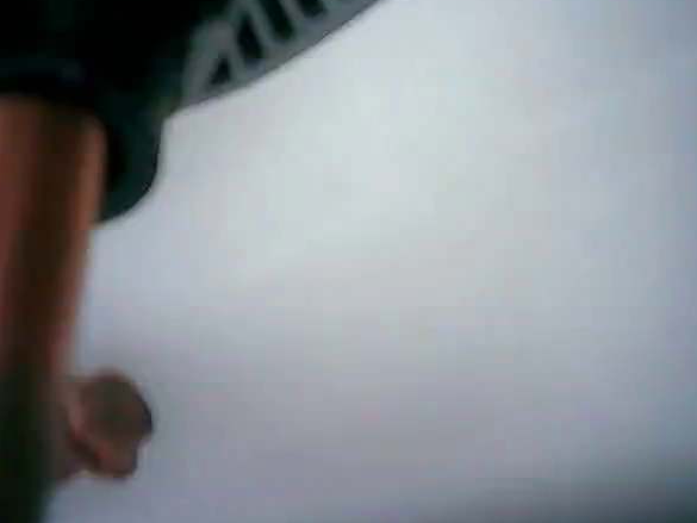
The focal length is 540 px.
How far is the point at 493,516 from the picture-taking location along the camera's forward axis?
19.4 cm

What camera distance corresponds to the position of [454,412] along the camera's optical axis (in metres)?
0.208

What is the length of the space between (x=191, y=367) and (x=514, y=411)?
0.127m

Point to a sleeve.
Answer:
[19,280]

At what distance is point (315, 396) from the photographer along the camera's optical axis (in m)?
0.212

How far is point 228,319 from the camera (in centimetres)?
22.6

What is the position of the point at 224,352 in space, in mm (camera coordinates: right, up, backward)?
(-51, -37, -220)

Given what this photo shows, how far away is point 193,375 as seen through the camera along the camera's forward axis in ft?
0.707

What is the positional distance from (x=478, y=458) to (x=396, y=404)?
0.035 m

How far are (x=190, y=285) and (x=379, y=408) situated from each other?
0.316ft

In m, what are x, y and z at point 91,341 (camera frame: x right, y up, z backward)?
(-0.106, -0.033, -0.222)

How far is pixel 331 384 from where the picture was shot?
213mm

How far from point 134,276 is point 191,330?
38 millimetres

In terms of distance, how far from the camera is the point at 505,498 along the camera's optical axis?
196mm

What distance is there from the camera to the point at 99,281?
23.4cm
